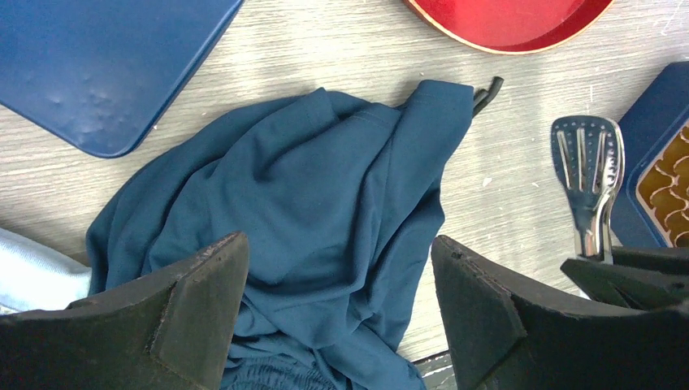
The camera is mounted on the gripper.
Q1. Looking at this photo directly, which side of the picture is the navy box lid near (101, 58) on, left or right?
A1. left

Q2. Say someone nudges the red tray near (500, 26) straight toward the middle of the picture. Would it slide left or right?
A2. left

